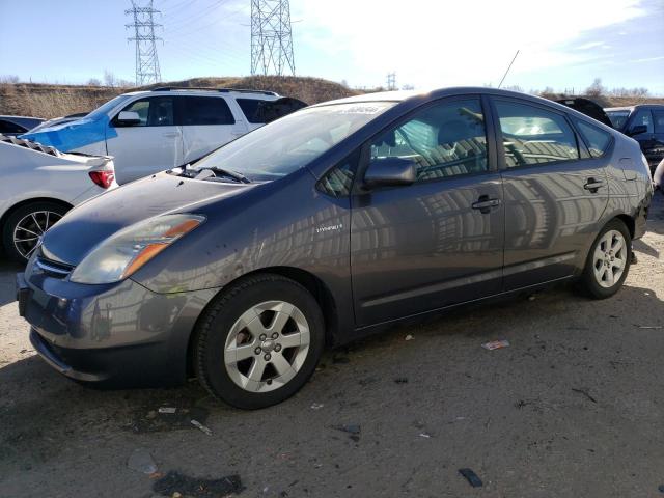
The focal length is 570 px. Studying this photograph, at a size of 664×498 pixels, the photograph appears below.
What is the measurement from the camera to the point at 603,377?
3371 millimetres

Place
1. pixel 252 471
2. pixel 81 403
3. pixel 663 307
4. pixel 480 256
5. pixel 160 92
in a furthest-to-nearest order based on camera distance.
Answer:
pixel 160 92, pixel 663 307, pixel 480 256, pixel 81 403, pixel 252 471

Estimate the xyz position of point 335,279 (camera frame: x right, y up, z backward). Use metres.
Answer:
(0.02, -0.17, -3.11)

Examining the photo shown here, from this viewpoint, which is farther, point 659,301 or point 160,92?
point 160,92

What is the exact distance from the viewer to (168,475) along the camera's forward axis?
2.49 m

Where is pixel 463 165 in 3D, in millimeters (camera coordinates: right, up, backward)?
(838, 533, -3635)

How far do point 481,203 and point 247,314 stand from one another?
1.69 meters

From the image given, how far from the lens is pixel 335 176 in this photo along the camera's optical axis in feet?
10.4

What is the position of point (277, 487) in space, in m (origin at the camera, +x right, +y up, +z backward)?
(-0.23, -1.01, -2.40)

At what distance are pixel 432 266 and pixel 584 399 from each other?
1.11 metres

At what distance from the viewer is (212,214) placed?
2834 millimetres

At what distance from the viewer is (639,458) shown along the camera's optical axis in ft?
8.49

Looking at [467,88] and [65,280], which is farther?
[467,88]

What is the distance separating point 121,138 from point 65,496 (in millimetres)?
7297

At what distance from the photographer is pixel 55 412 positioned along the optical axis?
301cm

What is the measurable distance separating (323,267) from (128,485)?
137 cm

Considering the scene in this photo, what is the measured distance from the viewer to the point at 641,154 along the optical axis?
4.78 metres

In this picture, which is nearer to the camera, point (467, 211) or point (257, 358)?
point (257, 358)

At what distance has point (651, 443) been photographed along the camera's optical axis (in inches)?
106

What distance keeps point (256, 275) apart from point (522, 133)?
2234 mm

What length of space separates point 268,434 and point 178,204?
1261 mm

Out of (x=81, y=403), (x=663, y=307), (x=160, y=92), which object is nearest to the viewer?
(x=81, y=403)

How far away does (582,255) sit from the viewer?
433 centimetres
